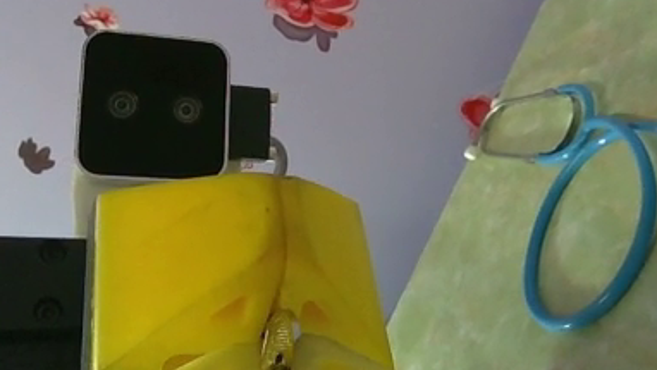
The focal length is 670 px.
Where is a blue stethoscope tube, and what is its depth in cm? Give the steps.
Location: (597, 129)
Endpoints: (540, 324), (631, 121)
Apparent size = sqrt((631 - 540)^2 + (324 - 121)^2) = 222 px
Physical size ≈ 14.4 cm
Depth = focal length * physical size / apparent size = 670 * 14.4 / 222 = 43.5 cm
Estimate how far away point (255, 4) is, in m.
0.754
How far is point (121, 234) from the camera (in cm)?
10.7
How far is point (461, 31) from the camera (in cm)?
76.9
